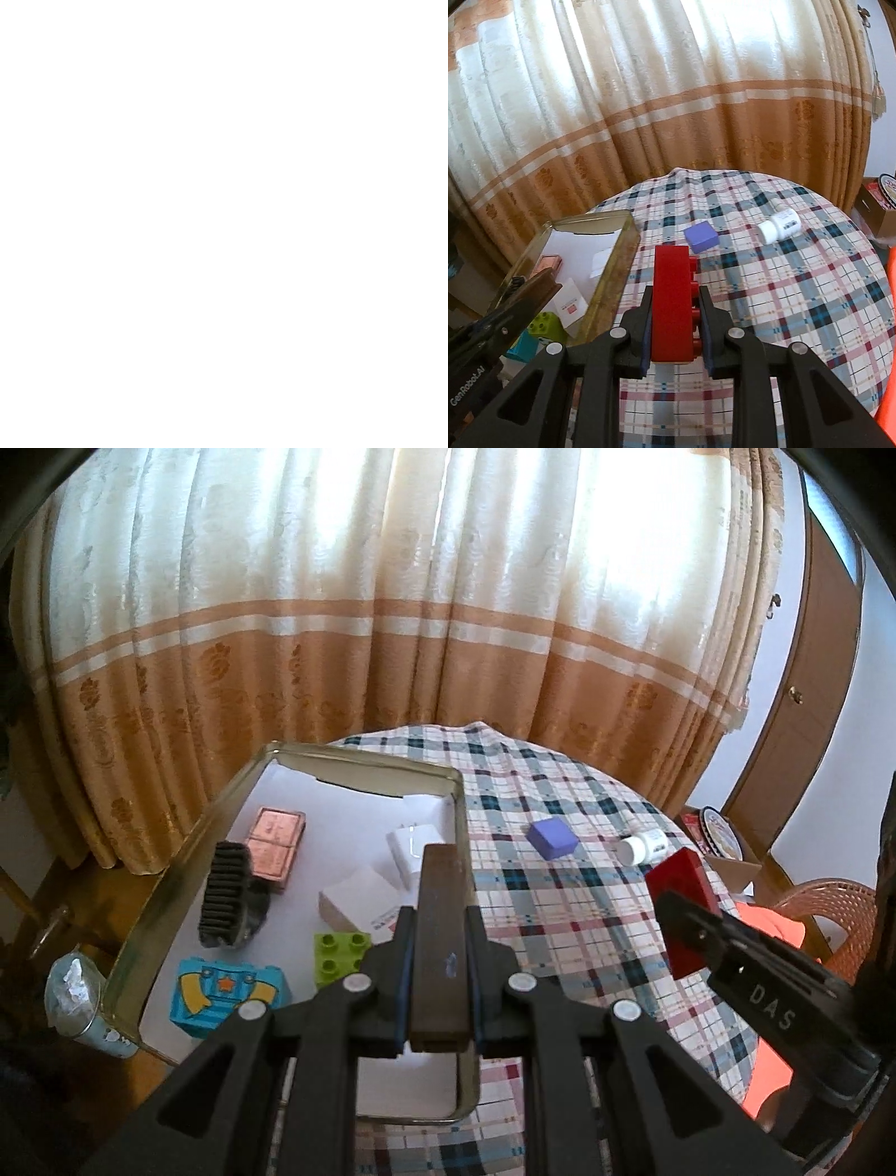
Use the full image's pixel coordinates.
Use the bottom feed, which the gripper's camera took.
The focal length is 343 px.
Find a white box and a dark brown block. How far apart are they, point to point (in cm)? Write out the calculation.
White box: at (360, 901), depth ~ 20.8 cm
Dark brown block: at (444, 929), depth ~ 10.1 cm
Gap in the image plane ~ 5.3 cm
Depth gap = 20.8 - 10.1 = 10.7 cm
Total distance = sqrt(gap in the image plane**2 + depth gap**2) = sqrt(5.3**2 + 10.7**2) = 11.9 cm
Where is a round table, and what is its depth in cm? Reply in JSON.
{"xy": [561, 907], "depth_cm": 27.3}
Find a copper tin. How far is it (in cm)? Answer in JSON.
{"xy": [276, 839], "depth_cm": 24.0}
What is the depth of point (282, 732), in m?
0.581
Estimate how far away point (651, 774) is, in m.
0.735
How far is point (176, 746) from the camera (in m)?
0.590
